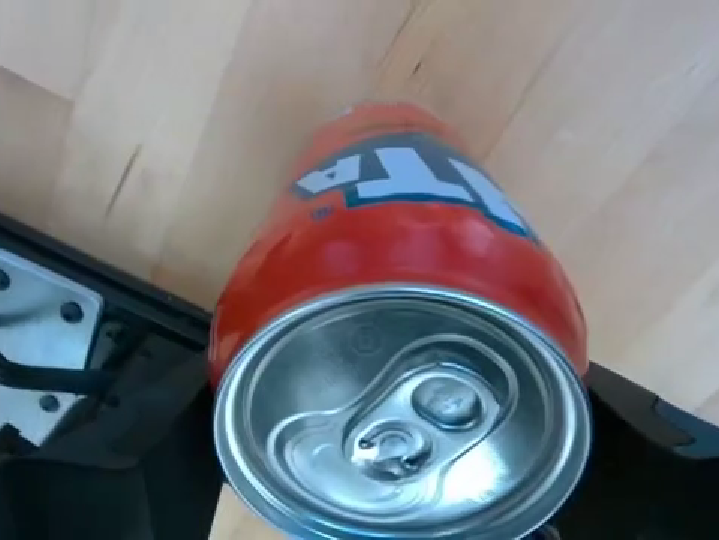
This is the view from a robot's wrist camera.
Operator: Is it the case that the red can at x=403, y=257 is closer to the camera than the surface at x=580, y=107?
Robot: Yes.
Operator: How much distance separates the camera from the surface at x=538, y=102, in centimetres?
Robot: I'd estimate 16.9cm.
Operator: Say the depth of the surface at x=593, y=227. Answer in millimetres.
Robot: Around 189mm.
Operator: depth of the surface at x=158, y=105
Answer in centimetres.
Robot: It's roughly 17.2cm from the lens.
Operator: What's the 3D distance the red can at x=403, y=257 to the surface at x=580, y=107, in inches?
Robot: ~5.3in
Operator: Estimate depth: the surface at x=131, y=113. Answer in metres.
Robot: Depth: 0.173m.
